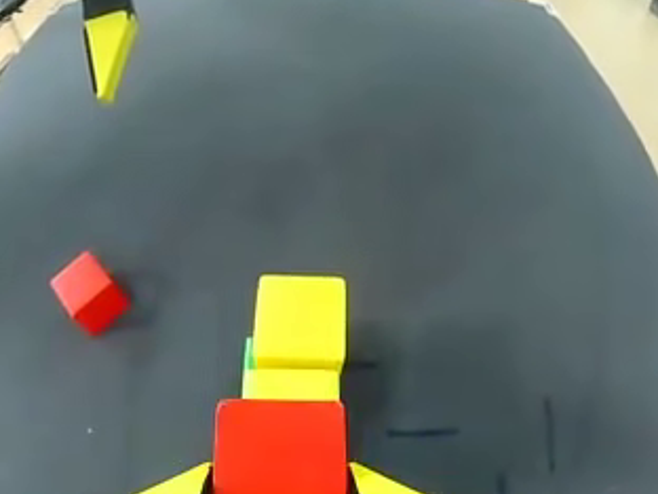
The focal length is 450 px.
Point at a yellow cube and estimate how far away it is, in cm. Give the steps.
Location: (298, 311)
Edges: (256, 321), (344, 325)
Size in pixels = sqrt((344 - 256)^2 + (325 - 321)^2) = 88 px
Physical size: about 2.9 cm
Depth = focal length * physical size / size in pixels = 450 * 2.9 / 88 = 14.8 cm
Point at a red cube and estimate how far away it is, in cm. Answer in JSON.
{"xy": [279, 450], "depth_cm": 10.1}
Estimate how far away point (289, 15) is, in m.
0.388
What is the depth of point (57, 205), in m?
0.287
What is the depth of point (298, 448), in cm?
10.1
